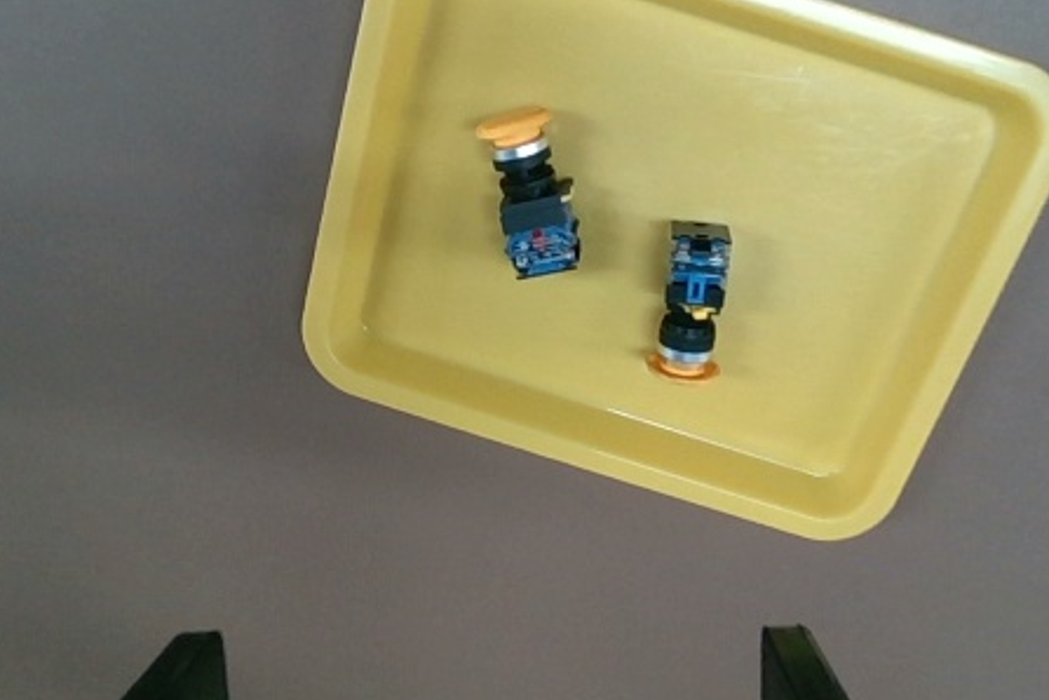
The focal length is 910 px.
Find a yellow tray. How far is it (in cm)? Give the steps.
Location: (874, 156)
Opposite edges: (342, 121), (983, 321)
Apparent span = √((983 − 342)² + (321 − 121)²) = 671 px
True span ≈ 33.0 cm
Distance = focal length × true span / apparent span = 910 × 33.0 / 671 = 44.8 cm
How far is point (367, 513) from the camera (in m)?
0.56
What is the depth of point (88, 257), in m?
0.52
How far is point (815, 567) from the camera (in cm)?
53.0
